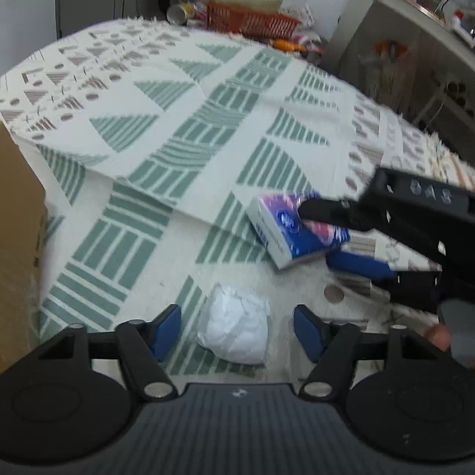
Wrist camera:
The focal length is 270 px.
Does the crumpled white tissue wad located at [236, 330] fit in 0.06 metres of space side to side?
Yes
How long would a straight line from the crumpled white tissue wad located at [236, 330] to the patterned blanket located at [204, 121] be?
roughly 0.21 metres
What distance is the crumpled white tissue wad located at [236, 330] from the camera at?
I'd say 0.14 metres.
